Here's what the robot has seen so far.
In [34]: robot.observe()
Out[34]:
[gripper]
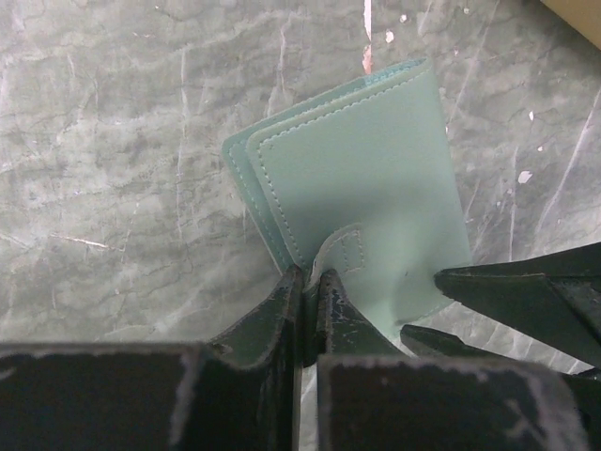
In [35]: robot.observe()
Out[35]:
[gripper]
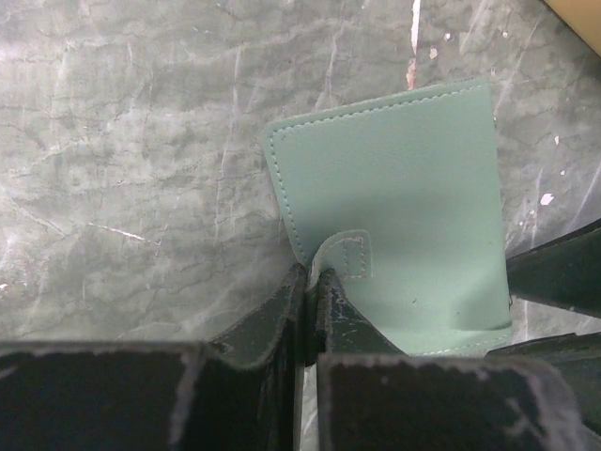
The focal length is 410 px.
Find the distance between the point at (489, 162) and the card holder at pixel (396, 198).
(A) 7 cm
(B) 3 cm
B

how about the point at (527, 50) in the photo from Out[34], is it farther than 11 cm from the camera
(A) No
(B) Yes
B

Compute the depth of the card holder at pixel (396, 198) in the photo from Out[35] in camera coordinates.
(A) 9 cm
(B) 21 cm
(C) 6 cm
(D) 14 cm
D

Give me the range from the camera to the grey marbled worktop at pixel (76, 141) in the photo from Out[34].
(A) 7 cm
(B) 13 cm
B

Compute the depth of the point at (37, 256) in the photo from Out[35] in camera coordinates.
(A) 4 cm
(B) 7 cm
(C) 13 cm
C

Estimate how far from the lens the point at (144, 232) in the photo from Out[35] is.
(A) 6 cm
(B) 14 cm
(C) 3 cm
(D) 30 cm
B

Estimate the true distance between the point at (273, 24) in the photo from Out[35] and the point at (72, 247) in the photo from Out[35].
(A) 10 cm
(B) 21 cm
A

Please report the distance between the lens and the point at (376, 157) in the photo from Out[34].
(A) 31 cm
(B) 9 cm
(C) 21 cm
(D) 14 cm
D

